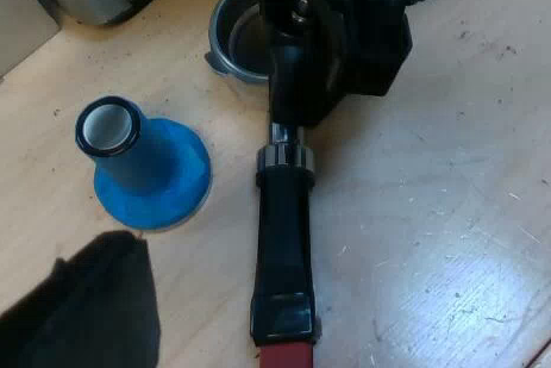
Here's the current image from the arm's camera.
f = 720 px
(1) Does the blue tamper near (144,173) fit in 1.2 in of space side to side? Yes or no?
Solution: no
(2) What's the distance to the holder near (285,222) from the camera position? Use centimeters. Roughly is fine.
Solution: Somewhere near 29 cm.
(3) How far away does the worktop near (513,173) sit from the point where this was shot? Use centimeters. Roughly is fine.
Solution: Close to 33 cm.
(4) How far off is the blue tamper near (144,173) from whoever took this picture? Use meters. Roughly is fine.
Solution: Somewhere near 0.29 m.
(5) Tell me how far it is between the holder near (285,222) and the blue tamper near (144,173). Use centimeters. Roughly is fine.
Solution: It comes to 6 cm.
